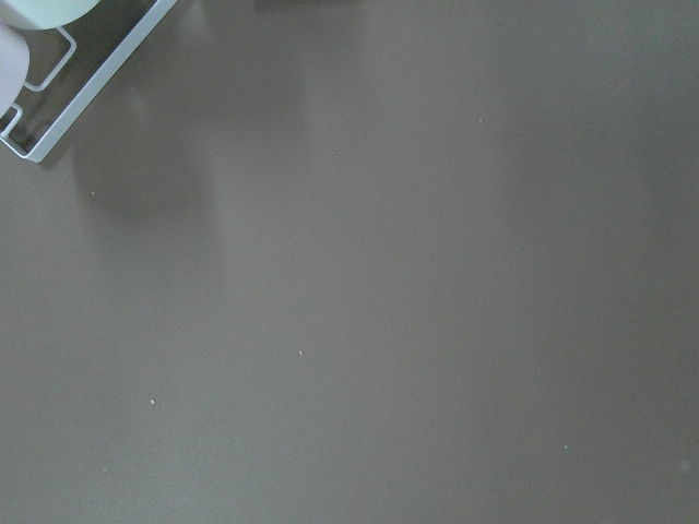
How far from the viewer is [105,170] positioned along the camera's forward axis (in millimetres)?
363

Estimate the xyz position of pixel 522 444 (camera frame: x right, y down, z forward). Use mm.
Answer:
(116, 121, 341)

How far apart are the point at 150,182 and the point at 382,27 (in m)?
0.196

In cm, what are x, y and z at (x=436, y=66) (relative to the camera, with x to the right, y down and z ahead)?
(5.9, -13.7, 35.0)

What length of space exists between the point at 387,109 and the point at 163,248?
185 millimetres

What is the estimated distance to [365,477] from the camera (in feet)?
1.139

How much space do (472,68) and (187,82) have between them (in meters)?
0.200

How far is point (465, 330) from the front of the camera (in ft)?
1.132

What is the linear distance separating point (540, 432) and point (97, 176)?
1.166 feet

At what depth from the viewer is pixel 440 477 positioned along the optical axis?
0.344 metres

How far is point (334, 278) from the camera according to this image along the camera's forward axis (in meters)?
0.351

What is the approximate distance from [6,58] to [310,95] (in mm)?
178

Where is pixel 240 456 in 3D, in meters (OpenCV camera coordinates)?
(-0.076, 0.133, 0.353)

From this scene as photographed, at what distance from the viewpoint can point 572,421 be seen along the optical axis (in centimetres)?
34.0

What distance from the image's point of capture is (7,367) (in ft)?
1.195

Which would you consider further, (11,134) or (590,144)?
(11,134)

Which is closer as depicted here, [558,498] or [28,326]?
[558,498]

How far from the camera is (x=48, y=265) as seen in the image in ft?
1.194

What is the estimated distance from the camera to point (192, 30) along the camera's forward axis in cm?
36.1

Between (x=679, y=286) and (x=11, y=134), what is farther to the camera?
(x=11, y=134)

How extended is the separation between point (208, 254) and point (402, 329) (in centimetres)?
14.5
